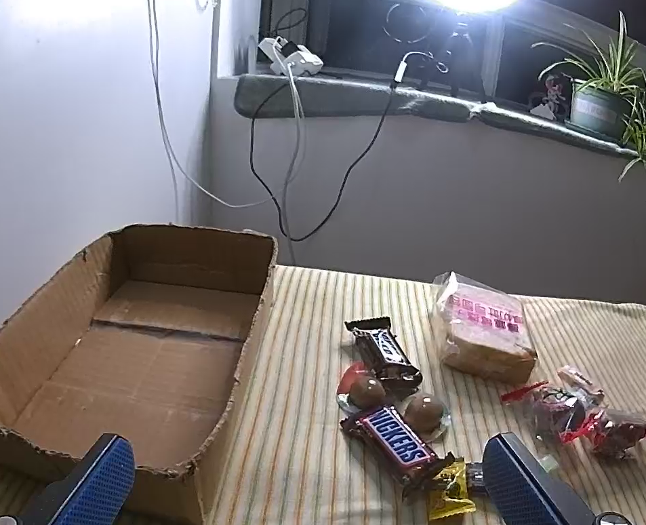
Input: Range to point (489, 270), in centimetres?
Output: 79.8 centimetres
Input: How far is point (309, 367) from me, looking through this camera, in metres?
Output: 0.319 metres
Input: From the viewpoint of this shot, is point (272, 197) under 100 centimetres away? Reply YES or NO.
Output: YES
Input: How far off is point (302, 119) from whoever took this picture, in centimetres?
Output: 70.7 centimetres
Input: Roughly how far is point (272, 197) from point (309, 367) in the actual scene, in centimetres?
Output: 50.5 centimetres
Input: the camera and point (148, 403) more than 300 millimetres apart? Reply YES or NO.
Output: NO
